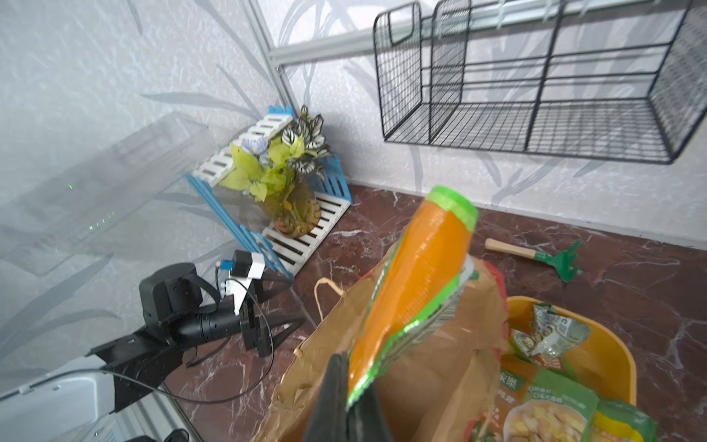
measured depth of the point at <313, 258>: 686 millimetres
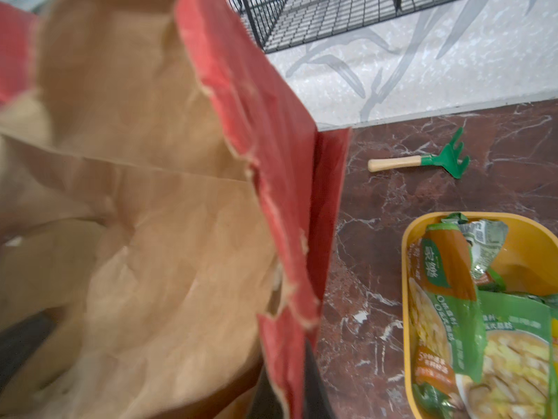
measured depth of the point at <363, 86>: 479 millimetres
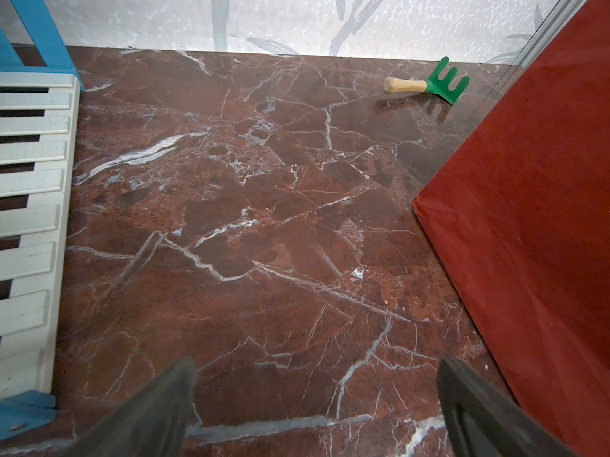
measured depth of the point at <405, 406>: 178 millimetres
